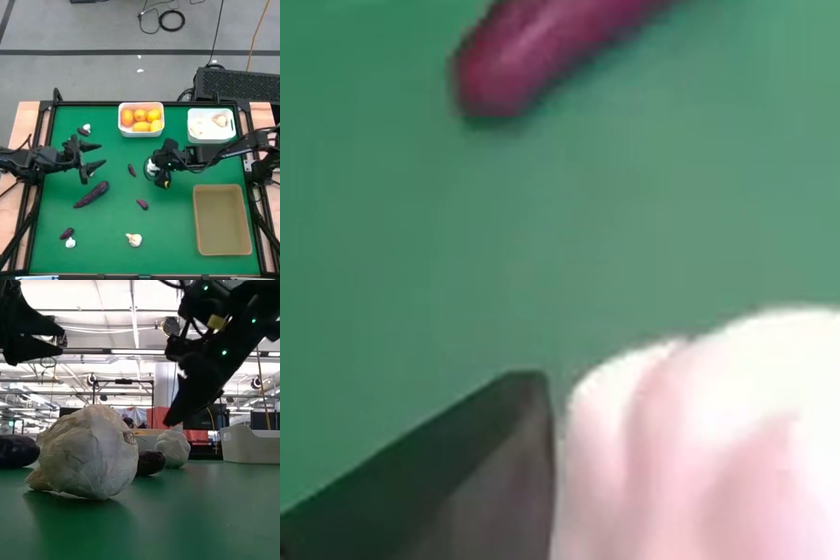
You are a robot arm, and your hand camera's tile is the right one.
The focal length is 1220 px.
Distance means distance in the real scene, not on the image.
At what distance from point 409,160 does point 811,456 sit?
0.092 m

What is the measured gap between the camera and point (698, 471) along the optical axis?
125 millimetres

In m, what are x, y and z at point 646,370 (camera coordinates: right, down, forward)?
(0.010, 0.010, 0.139)

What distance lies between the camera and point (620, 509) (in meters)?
0.132

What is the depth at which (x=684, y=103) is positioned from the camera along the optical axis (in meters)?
0.190

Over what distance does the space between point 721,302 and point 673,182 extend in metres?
0.020

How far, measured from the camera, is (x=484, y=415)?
9.8 centimetres

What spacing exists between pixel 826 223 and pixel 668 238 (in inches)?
0.96

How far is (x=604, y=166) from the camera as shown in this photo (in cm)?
18.8

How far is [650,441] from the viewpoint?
0.427 ft

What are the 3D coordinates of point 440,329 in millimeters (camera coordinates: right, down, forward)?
(-16, 7, 181)

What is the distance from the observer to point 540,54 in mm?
181

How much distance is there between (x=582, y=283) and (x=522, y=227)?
1.3 cm

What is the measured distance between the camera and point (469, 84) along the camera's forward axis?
184mm

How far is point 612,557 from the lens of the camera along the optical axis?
0.133m

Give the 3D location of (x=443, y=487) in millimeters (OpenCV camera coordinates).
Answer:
(-7, 14, 84)

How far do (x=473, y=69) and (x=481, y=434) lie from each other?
99mm
